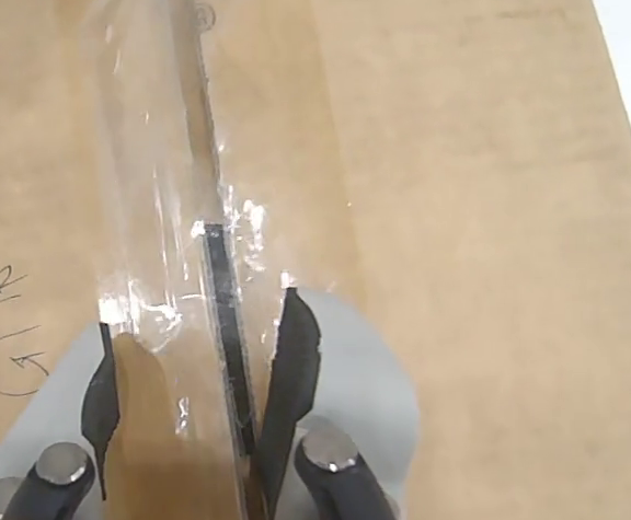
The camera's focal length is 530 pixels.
Operator: How far from the camera would you say the thin black strip near (225, 301) is? Write numbers in words.
Robot: fourteen centimetres
Operator: Which one is less deep in the scene, the point at (48, 207) or the point at (311, 432)?
Robot: the point at (311, 432)
Operator: depth check: the point at (419, 166) vs the point at (50, 335), which is farther
Robot: the point at (419, 166)
Operator: At what distance from the camera does the point at (582, 504) appear? Write numbers in words.
Robot: fourteen centimetres
Operator: depth from camera for the point at (559, 262)
Write numbers in words.
Robot: sixteen centimetres
Operator: In this picture, how far from the camera is the point at (450, 187)? Write numbers in words.
Robot: sixteen centimetres
Operator: From the thin black strip near (225, 301), how far is the point at (419, 166)? Write numbers in words.
Robot: seven centimetres
